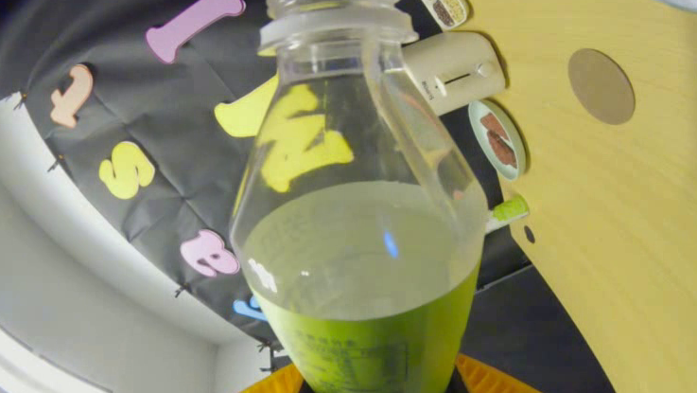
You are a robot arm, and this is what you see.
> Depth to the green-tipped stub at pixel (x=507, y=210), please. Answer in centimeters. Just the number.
62.6
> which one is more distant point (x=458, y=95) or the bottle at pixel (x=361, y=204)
point (x=458, y=95)
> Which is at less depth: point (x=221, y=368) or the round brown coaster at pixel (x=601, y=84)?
round brown coaster at pixel (x=601, y=84)
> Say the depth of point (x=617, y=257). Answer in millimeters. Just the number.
329
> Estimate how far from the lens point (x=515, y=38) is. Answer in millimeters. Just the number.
348
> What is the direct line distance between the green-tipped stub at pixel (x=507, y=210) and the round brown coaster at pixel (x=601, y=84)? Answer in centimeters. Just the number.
45.0
